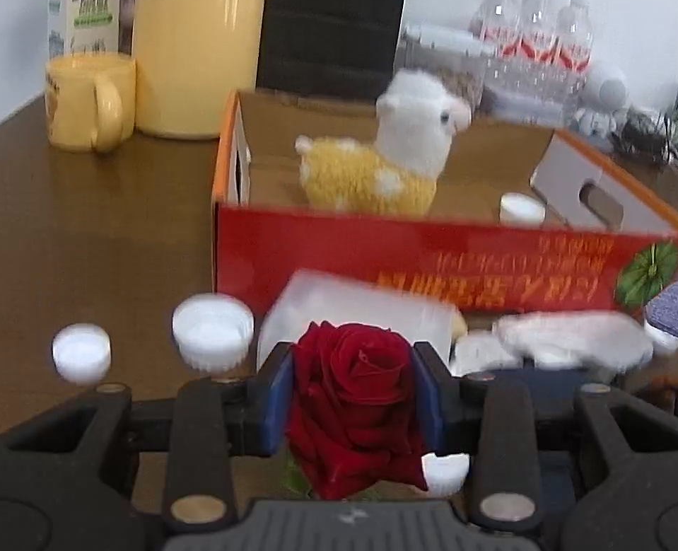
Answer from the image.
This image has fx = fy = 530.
**Could you work out the distance between the yellow jug @ 201,22 and the plush alpaca @ 386,170? (Unit: millimeters) Answer in a sentence.**
A straight line from the yellow jug @ 201,22 to the plush alpaca @ 386,170 would be 248 millimetres long.

**Could you work out the distance between the open red cardboard box @ 429,248 and the red rose @ 351,411? (Unit: millimeters) Answer in a sentence.**
A straight line from the open red cardboard box @ 429,248 to the red rose @ 351,411 would be 161 millimetres long.

**Could you work out the distance between the point at 56,386 and the point at 139,267? (Unit: millimeters) Answer in a sentence.**
A straight line from the point at 56,386 to the point at 139,267 would be 111 millimetres long.

